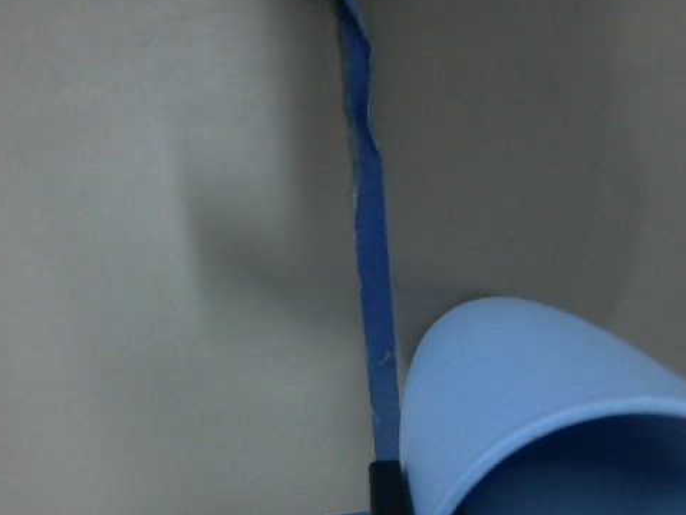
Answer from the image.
Weighing the spot at (557, 370) against the spot at (269, 333) for camera distance, the nearer is the spot at (557, 370).
Looking through the camera, the spot at (49, 461) is about 22.6 centimetres away.
Seen from the camera, the spot at (636, 171) lies at a depth of 21.6 centimetres.
